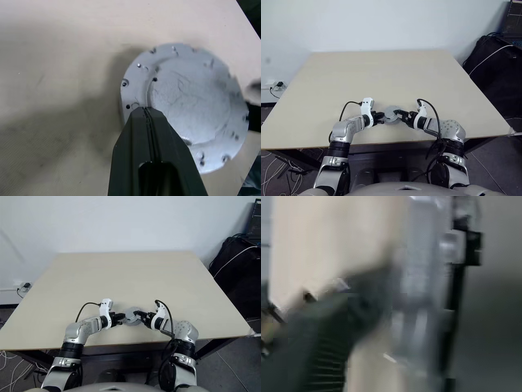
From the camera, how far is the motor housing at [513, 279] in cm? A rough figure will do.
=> That's 8 cm.
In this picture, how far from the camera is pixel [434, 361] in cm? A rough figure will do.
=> That's 9 cm.
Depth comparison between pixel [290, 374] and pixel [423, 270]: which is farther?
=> Pixel [423, 270], by depth.
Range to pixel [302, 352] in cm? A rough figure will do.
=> It's 7 cm away.
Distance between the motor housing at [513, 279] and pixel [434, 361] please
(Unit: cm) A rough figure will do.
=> Just about 3 cm.
